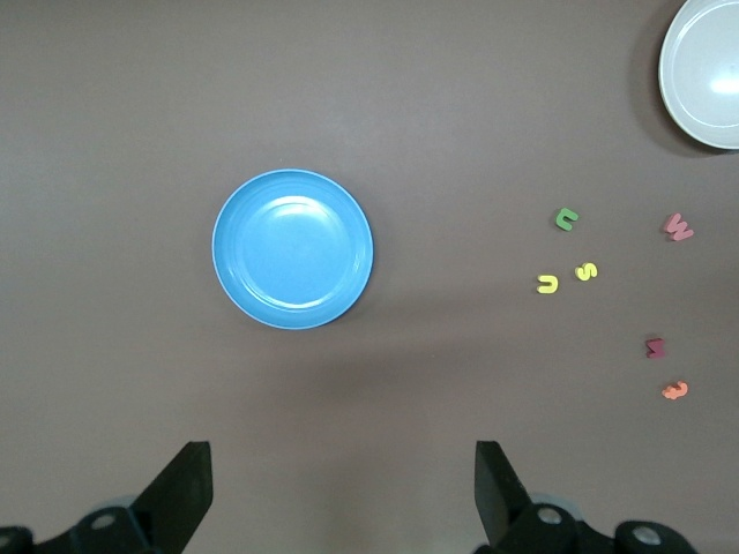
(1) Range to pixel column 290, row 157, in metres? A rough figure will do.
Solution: About 0.55 metres.
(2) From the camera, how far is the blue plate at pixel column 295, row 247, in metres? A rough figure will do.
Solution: About 0.57 metres.
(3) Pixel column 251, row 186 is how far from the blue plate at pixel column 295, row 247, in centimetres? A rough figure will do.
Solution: About 9 centimetres.
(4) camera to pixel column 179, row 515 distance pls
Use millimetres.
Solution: About 125 millimetres.
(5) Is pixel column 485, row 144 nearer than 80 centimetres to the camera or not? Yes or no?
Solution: Yes.
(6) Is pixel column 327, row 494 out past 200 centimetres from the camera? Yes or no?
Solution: No.
